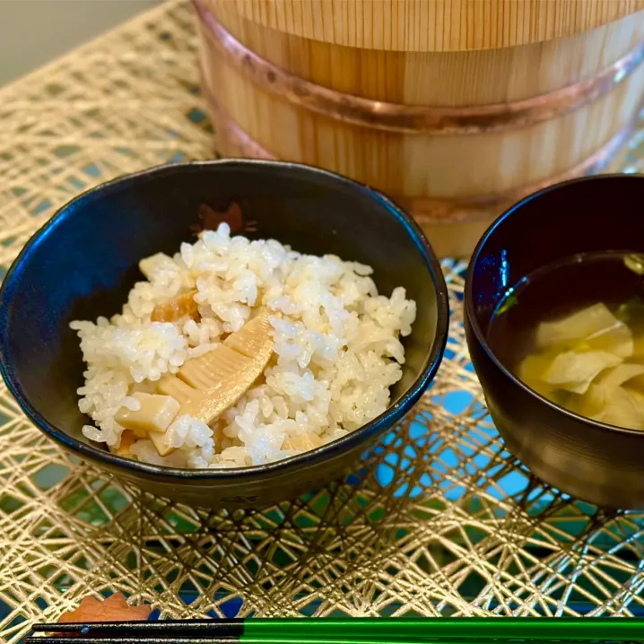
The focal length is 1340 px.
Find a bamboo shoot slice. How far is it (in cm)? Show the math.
Position in the image: (218, 375)
Edges: (152, 439), (270, 326)
Apparent size = √((270 − 152)² + (439 − 326)²) = 163 px
Actual size ≈ 4.8 cm
Distance = focal length × actual size / apparent size = 1340 × 4.8 / 163 = 39.5 cm
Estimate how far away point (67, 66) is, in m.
0.549
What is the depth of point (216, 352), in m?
0.397
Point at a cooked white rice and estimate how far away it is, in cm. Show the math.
Position in the image: (297, 375)
Edges: (87, 367), (410, 329)
Apparent size = √((410 − 87)² + (367 − 329)²) = 325 px
Actual size ≈ 9.7 cm
Distance = focal length × actual size / apparent size = 1340 × 9.7 / 325 = 40.0 cm
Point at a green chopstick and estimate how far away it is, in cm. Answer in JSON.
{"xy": [489, 642], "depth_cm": 37.2}
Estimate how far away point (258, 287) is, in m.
0.409
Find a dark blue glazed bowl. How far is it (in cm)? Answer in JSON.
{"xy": [173, 218], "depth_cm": 43.5}
